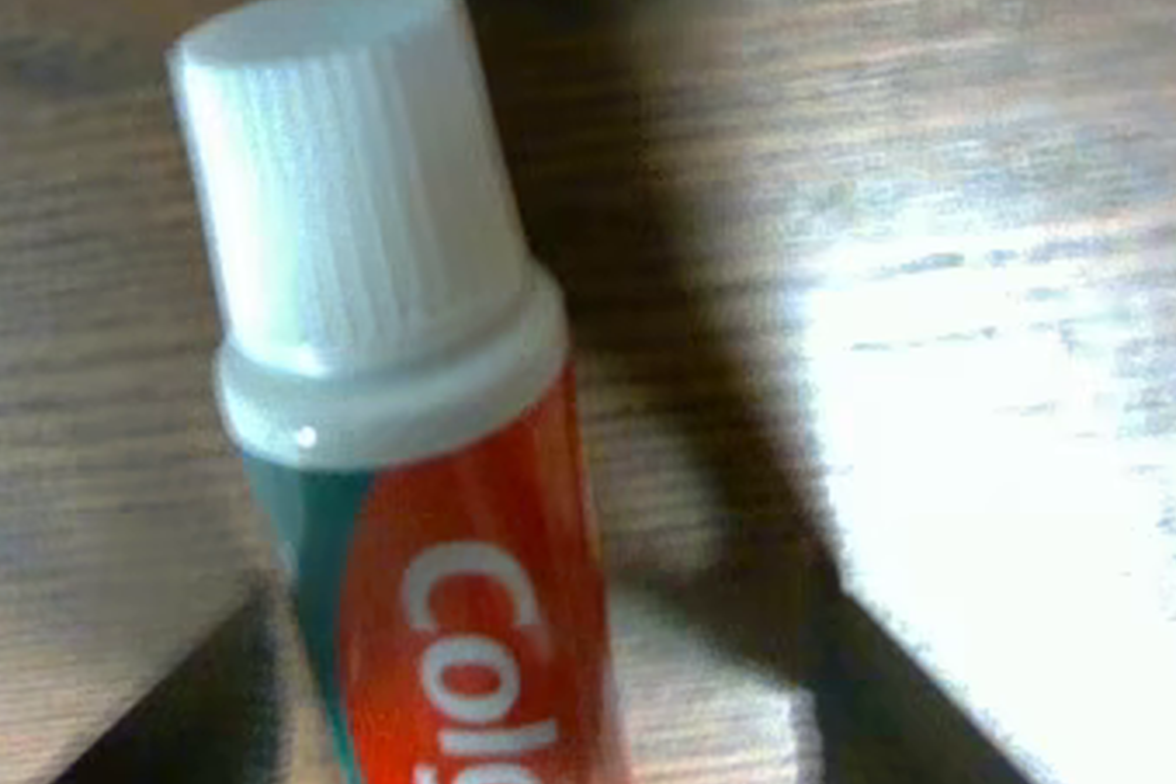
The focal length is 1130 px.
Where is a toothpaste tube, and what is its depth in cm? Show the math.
Pixel: (393, 352)
Edge pixels: (247, 465), (572, 414)
Size in the image = √((572 − 247)² + (465 − 414)²) = 329 px
Real size ≈ 1.9 cm
Distance = focal length × real size / size in the image = 1130 × 1.9 / 329 = 6.5 cm
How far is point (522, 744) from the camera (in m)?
0.07
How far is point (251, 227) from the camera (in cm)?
6.2
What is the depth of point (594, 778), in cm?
7.8
